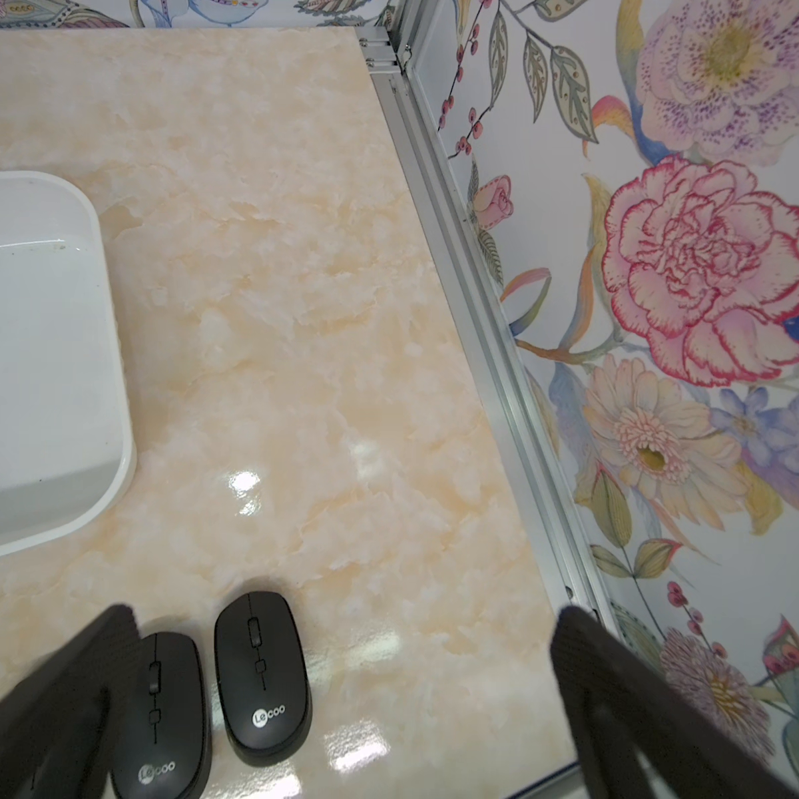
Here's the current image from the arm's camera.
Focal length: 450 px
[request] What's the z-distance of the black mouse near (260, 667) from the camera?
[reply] 29.4 centimetres
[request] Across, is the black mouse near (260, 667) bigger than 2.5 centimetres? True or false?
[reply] true
